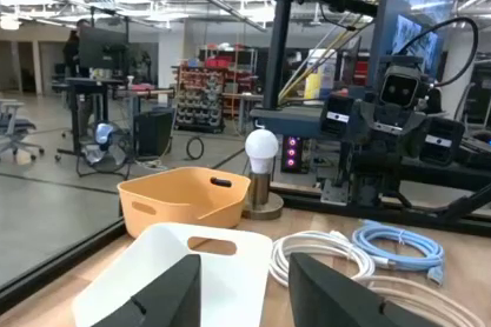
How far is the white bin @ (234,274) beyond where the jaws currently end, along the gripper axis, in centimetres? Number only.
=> 24.7
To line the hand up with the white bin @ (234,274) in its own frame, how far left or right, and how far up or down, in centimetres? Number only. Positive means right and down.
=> [1.4, 14.9]
